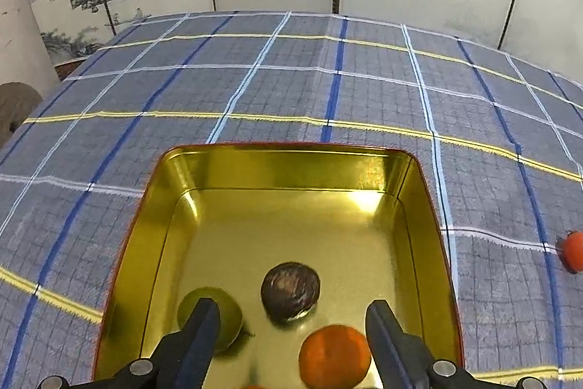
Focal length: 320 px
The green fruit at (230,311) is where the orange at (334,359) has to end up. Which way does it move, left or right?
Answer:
left
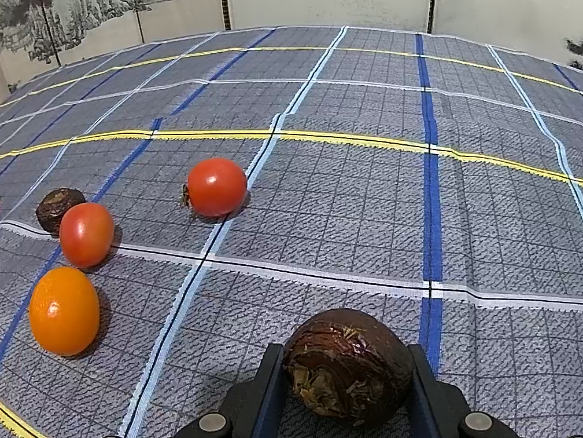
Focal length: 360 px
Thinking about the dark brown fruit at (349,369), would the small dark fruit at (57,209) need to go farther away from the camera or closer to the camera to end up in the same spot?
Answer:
closer
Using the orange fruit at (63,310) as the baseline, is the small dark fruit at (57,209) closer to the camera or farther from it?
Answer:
farther
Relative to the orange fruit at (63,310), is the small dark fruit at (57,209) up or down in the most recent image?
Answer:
up
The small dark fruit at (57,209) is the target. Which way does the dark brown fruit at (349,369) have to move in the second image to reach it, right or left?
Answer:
left
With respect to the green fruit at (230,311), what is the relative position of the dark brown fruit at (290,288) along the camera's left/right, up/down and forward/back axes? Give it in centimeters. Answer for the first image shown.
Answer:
right 3 cm, up 1 cm and forward 1 cm
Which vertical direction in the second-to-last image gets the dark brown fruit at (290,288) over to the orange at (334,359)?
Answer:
down
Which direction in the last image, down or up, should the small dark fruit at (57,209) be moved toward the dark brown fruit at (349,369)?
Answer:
down
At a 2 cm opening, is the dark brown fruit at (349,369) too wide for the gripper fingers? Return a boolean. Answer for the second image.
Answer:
true
